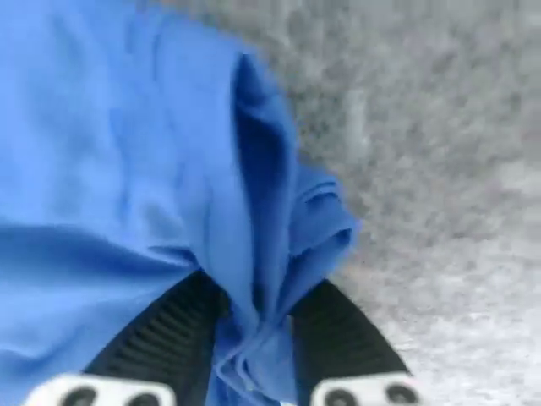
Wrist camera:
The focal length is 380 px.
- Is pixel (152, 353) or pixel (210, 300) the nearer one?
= pixel (152, 353)
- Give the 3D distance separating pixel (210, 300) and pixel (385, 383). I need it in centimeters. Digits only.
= 5.3
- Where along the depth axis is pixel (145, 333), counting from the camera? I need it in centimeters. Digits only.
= 9.2
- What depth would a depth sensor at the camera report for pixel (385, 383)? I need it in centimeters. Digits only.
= 7.5
